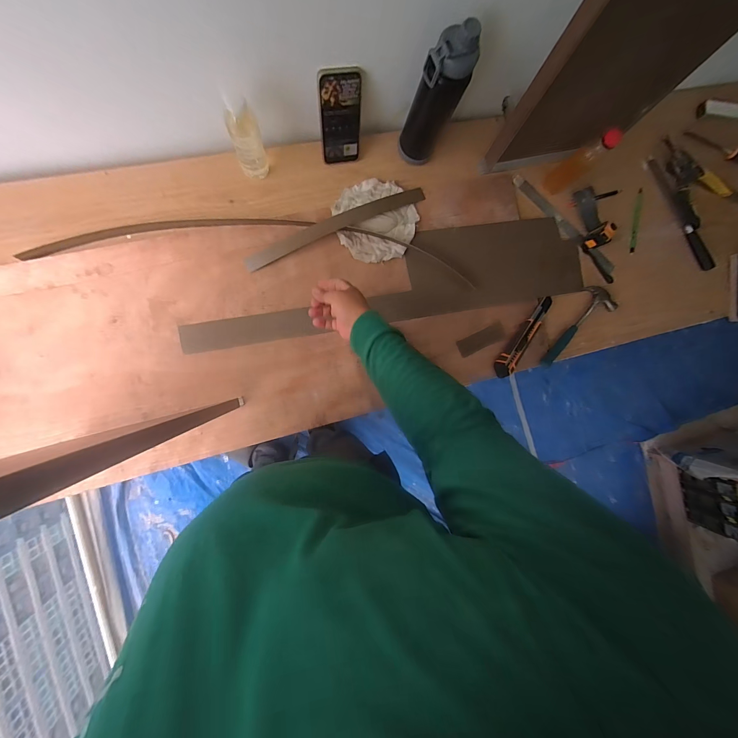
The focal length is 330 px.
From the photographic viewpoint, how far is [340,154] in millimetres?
696

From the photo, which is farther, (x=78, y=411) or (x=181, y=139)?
(x=181, y=139)

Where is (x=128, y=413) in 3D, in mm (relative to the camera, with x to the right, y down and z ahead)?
(-471, 88, 642)

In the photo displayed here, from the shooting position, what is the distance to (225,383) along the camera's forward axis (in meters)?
0.68

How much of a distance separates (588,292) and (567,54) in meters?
0.47

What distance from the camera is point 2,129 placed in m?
0.67

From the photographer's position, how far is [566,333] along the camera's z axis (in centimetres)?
76.8

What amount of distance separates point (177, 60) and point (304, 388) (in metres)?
0.72

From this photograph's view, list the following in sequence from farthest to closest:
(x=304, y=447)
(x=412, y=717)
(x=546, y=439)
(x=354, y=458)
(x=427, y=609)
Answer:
(x=546, y=439)
(x=304, y=447)
(x=354, y=458)
(x=427, y=609)
(x=412, y=717)

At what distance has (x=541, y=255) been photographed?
78.1 cm

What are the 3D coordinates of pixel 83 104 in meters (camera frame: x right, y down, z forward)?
(-0.610, -0.564, 0.700)

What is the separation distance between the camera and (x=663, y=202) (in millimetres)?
861

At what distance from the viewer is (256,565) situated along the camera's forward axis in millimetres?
248

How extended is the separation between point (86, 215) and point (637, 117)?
1.12 metres

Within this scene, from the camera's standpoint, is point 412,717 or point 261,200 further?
point 261,200

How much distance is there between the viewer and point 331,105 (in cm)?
61.2

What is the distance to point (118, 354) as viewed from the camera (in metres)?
0.64

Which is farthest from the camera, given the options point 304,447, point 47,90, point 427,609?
point 304,447

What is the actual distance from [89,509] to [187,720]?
53.58 inches

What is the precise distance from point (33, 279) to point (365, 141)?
71.0cm

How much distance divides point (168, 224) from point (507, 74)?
2.454ft

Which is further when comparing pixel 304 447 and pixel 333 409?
pixel 304 447

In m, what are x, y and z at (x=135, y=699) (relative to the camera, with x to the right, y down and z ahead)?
(-0.135, 0.192, 0.190)
